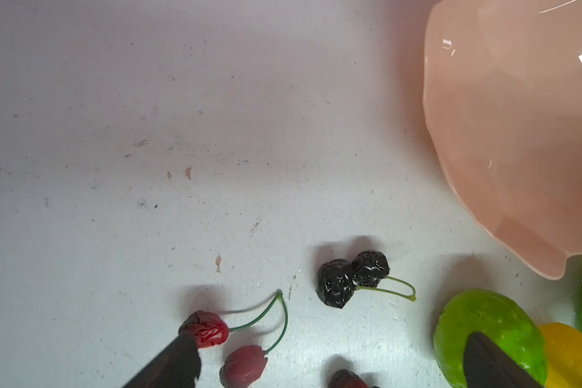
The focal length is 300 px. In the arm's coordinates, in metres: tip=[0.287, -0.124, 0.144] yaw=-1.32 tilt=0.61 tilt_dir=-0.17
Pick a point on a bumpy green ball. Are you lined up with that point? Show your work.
Bumpy green ball: pixel (479, 310)
Where the gripper would land, going straight down: (277, 272)
Gap right in the picture ≈ 0.145 m
Gap up in the picture ≈ -0.027 m
Picture right, in the arm's axes = (cos(yaw), sin(yaw)) = (cos(-1.32), sin(-1.32)) = (0.248, -0.969)
Picture up, in the arm's axes = (-sin(yaw), cos(yaw)) = (0.969, 0.248)
Move = gap right * picture right + gap up * picture up = 0.145 * (0.248, -0.969) + (-0.027) * (0.969, 0.248) = (0.010, -0.147) m
New position = tip + move = (0.287, -0.124) + (0.010, -0.147) = (0.297, -0.271) m
Distance to move = sqrt(0.010^2 + (-0.147)^2) = 0.147 m
Lined up (within 0.02 m)? 0.147 >= 0.02, so no
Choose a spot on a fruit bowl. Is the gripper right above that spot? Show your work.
Fruit bowl: pixel (553, 136)
Where the gripper would land, going straight down: (277, 272)
Gap right in the picture ≈ 0.263 m
Gap up in the picture ≈ 0.109 m
Picture right, in the arm's axes = (cos(yaw), sin(yaw)) = (cos(-1.32), sin(-1.32)) = (0.248, -0.969)
Picture up, in the arm's axes = (-sin(yaw), cos(yaw)) = (0.969, 0.248)
Move = gap right * picture right + gap up * picture up = 0.263 * (0.248, -0.969) + 0.109 * (0.969, 0.248) = (0.171, -0.228) m
New position = tip + move = (0.287, -0.124) + (0.171, -0.228) = (0.458, -0.352) m
Distance to move = sqrt(0.171^2 + (-0.228)^2) = 0.285 m
Lined up (within 0.02 m)? 0.285 >= 0.02, so no
